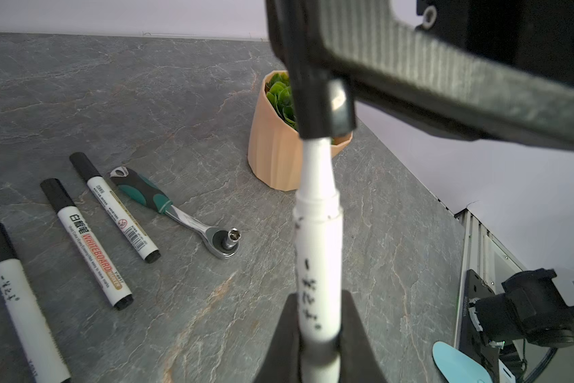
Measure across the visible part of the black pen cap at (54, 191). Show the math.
True size ≈ 3.3 cm
Edges: (46, 179), (64, 207)
Size in pixels = sqrt((64 - 46)^2 + (207 - 179)^2) = 33 px
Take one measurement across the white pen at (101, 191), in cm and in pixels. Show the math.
True size ≈ 14.1 cm
Edges: (72, 153), (155, 260)
Size in pixels = sqrt((155 - 72)^2 + (260 - 153)^2) = 135 px
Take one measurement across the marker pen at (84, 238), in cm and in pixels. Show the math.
True size ≈ 14.0 cm
Edges: (48, 178), (126, 307)
Size in pixels = sqrt((126 - 48)^2 + (307 - 178)^2) = 151 px
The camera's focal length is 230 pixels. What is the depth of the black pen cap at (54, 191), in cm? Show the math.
Depth = focal length * true size / size in pixels = 230 * 3.3 / 33 = 23.0 cm
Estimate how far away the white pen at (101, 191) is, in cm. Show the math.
Depth = focal length * true size / size in pixels = 230 * 14.1 / 135 = 24.0 cm
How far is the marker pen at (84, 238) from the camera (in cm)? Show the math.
Depth = focal length * true size / size in pixels = 230 * 14.0 / 151 = 21.3 cm
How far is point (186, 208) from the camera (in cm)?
27.6
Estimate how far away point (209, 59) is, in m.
0.460
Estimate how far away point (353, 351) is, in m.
0.055
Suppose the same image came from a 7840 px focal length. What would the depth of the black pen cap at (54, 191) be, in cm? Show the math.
Depth = focal length * true size / size in pixels = 7840 * 3.3 / 33 = 784.0 cm
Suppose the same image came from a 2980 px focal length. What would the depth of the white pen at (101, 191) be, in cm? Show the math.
Depth = focal length * true size / size in pixels = 2980 * 14.1 / 135 = 311.2 cm
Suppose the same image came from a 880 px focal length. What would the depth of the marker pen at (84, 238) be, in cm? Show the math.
Depth = focal length * true size / size in pixels = 880 * 14.0 / 151 = 81.6 cm
